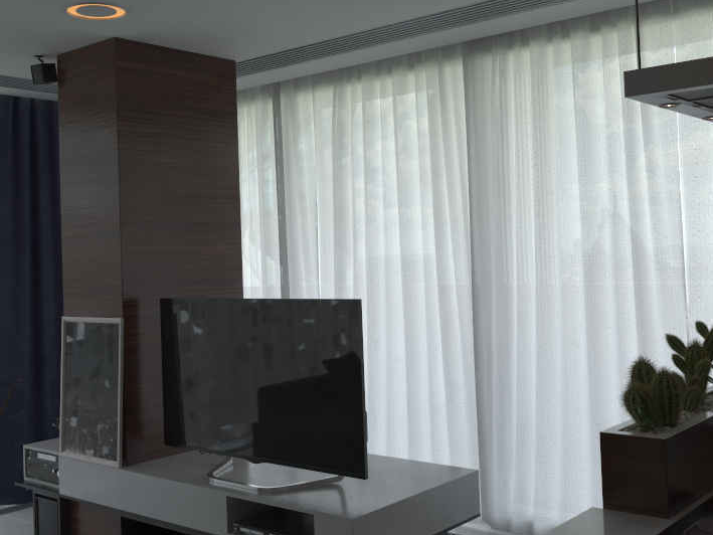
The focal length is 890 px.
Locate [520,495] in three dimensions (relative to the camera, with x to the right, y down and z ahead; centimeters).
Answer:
(83, 115, 457)

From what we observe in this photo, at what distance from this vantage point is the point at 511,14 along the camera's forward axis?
4074mm

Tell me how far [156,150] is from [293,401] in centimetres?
150

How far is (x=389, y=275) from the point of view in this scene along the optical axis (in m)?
5.07

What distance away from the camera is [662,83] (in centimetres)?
199

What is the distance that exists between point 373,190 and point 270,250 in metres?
0.92

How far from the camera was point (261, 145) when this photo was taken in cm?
565

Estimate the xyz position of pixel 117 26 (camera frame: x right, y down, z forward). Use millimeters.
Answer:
(-1099, -1106, 4008)

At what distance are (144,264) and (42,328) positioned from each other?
1.75 metres

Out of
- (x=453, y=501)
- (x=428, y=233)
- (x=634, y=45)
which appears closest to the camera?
(x=453, y=501)

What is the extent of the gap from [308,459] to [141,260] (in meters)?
1.33

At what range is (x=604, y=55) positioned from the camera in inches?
165

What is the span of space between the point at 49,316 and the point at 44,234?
53cm

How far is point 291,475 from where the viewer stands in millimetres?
3951

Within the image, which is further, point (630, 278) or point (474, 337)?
point (474, 337)

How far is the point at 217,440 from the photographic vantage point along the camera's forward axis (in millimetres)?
4029

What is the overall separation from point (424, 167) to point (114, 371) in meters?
1.98

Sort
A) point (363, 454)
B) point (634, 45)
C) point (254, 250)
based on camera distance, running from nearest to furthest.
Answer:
point (363, 454), point (634, 45), point (254, 250)

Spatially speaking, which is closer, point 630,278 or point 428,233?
point 630,278

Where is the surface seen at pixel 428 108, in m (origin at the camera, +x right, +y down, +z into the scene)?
(0.39, -0.87, 4.82)

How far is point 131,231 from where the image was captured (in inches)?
167

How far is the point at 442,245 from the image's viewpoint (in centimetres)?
483

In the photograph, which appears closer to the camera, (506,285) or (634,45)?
(634,45)
